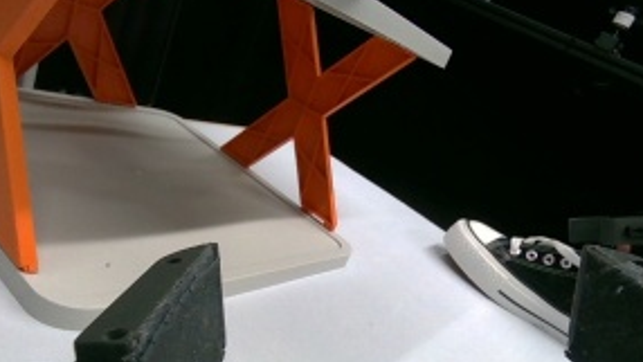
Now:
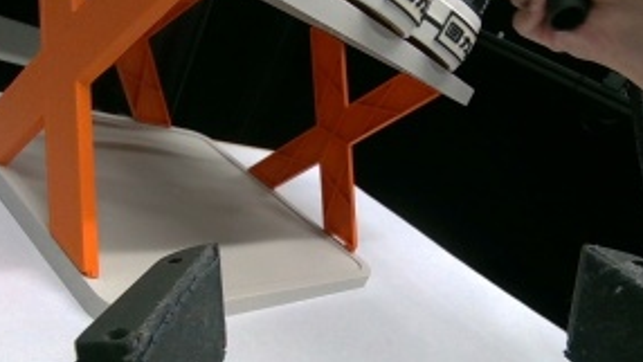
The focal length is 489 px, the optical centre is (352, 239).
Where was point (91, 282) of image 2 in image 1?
[28, 277]
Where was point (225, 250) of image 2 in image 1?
[190, 235]
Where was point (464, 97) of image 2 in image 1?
[441, 59]
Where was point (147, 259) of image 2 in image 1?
[102, 251]
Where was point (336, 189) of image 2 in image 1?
[311, 165]
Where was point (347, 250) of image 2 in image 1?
[326, 229]
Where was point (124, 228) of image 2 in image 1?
[75, 216]
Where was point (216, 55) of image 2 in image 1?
[196, 32]
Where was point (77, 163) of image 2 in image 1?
[4, 146]
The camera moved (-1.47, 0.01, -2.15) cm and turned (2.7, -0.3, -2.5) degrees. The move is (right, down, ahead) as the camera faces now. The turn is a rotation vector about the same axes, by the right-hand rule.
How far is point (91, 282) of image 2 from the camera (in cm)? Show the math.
In image 1: (28, 277)
Lens distortion: small
With the camera's turn undone = (28, 277) rotated by (-2.7, 0.3, 2.5) degrees = (29, 286)
Disparity in x = 29 - 91 = -62 px
Pixels from centre = 29 - 352 = -323 px
Depth = (focal length * move right - pixels from centre * move ahead) / disparity = (489 * (-1.47) - (-323) * (-2.15)) / (-62) = (-718.83 - 694.45) / (-62) = -1413.28 / (-62) = 22.8 cm
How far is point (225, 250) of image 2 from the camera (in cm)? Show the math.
In image 1: (190, 235)
Lens distortion: small
With the camera's turn undone = (190, 235) rotated by (-2.7, 0.3, 2.5) degrees = (193, 251)
Disparity in x = 193 - 225 = -32 px
Pixels from centre = 193 - 352 = -159 px
Depth = (focal length * move right - pixels from centre * move ahead) / disparity = (489 * (-1.47) - (-159) * (-2.15)) / (-32) = (-718.83 - 341.85) / (-32) = -1060.68 / (-32) = 33.1 cm
